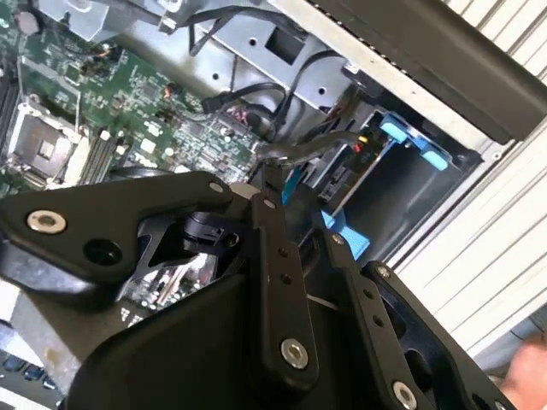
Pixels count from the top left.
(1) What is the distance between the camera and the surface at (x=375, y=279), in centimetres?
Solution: 11.0 cm
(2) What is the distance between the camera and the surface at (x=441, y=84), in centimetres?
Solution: 17.7 cm
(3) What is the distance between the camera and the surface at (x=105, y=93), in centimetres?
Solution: 34.3 cm
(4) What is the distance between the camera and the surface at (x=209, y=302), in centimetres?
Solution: 7.5 cm
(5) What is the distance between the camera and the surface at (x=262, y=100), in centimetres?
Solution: 33.7 cm
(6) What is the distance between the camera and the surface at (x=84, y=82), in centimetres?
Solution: 34.0 cm
